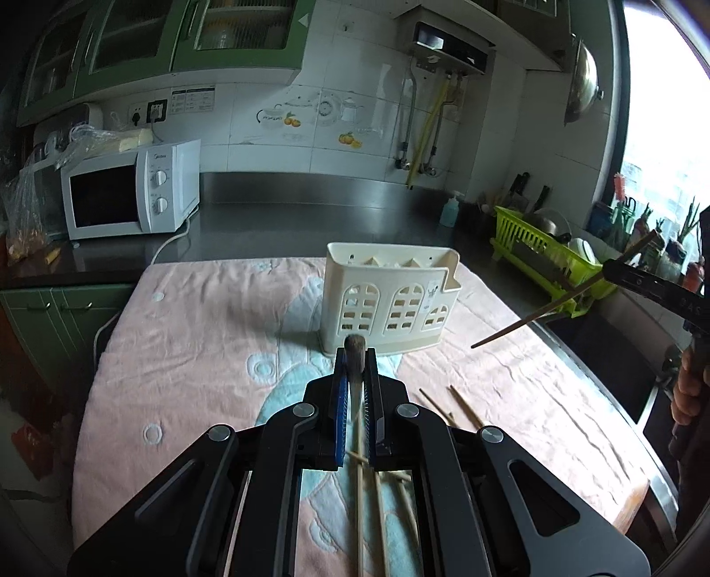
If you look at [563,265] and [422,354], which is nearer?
[422,354]

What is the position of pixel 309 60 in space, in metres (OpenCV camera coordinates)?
(-0.183, -0.846, 0.750)

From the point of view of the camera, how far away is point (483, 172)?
1073 mm

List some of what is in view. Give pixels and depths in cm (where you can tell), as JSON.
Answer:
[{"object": "chopstick", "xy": [355, 356]}, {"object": "steel counter", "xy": [337, 213], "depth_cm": 98.9}, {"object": "white microwave", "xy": [128, 195]}, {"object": "cream utensil holder", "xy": [390, 302], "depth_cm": 34.0}, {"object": "pink towel", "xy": [199, 338], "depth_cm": 34.2}]

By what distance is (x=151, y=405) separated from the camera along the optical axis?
231mm

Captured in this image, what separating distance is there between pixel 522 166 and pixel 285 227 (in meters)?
1.068

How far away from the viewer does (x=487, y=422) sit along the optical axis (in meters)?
0.305

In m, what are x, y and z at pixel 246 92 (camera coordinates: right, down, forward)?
(-0.409, -0.711, 0.751)

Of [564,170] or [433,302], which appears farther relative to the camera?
[564,170]

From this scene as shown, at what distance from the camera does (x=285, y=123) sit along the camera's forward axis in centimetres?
87.3

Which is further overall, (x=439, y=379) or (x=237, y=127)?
(x=237, y=127)

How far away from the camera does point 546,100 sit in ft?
2.562

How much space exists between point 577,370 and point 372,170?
40.65 inches

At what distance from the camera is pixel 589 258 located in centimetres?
56.4

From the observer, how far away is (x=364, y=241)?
2.597 ft

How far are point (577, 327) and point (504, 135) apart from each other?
2.979ft

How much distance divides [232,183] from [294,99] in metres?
0.399

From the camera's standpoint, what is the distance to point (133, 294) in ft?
1.257
